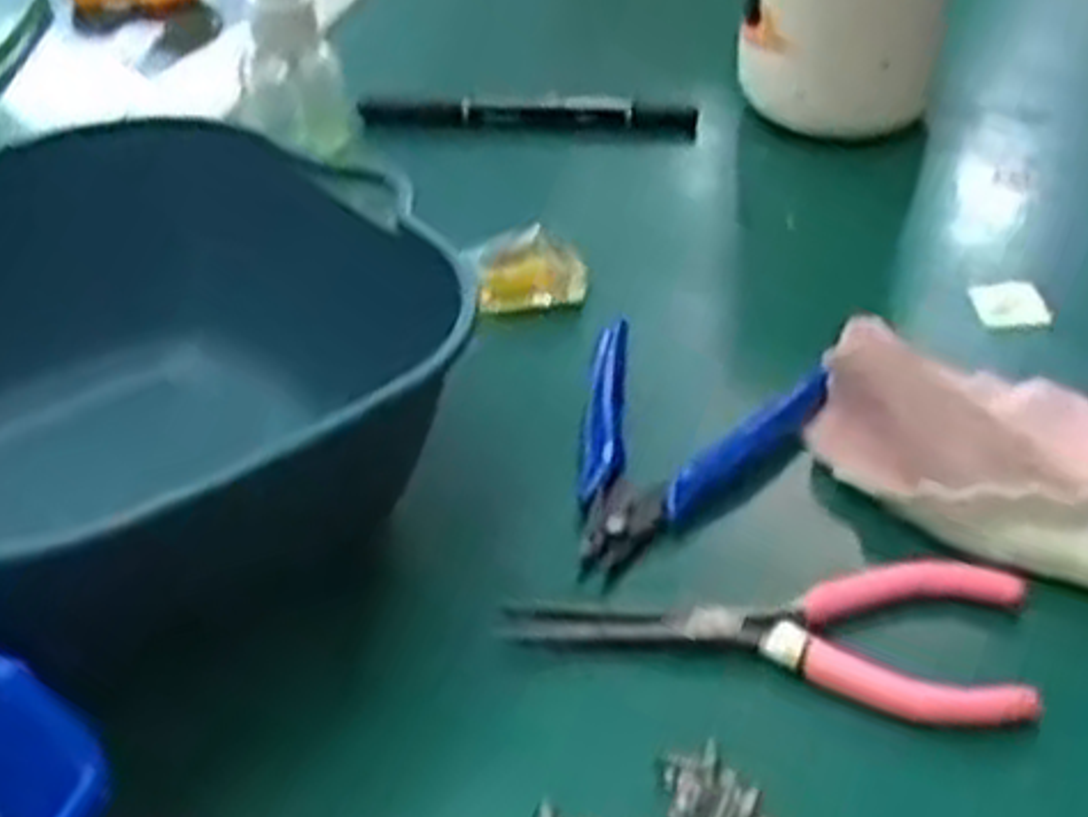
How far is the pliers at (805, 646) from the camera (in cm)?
43.6
